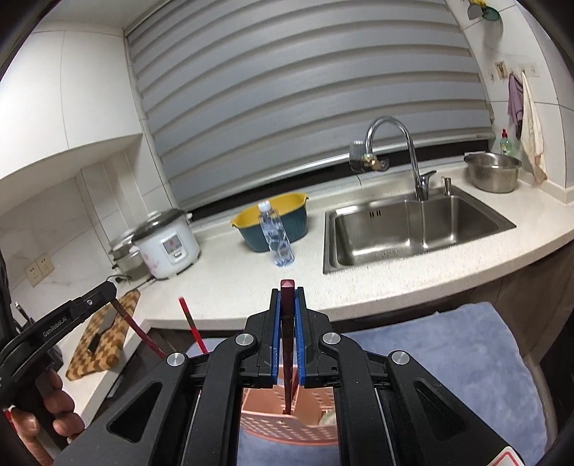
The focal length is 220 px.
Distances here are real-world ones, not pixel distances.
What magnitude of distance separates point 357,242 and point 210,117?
83.7 cm

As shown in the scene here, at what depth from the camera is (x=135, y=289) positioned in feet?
2.428

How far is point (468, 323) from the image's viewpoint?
0.283 metres

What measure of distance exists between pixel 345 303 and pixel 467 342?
0.251 m

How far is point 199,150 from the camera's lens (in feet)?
3.026

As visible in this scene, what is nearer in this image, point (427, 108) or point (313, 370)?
point (313, 370)

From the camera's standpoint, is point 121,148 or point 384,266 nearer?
point 384,266

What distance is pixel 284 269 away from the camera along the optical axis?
23.46 inches

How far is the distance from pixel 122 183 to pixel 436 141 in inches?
60.91

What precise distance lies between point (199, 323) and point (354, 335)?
14.80 inches

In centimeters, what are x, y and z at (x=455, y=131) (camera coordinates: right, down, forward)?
(74.1, -48.8, 68.9)

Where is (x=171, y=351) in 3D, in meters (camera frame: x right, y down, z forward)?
(-0.414, 0.391, 0.637)

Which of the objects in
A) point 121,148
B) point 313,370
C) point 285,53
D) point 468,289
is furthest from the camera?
point 121,148

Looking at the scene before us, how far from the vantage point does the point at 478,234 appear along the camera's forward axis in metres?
0.533

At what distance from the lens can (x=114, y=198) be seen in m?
0.940

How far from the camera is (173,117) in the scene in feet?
2.807

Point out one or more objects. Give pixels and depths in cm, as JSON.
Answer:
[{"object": "blue cloth", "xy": [448, 358], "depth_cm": 24.8}]

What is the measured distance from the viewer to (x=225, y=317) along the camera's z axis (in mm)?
481
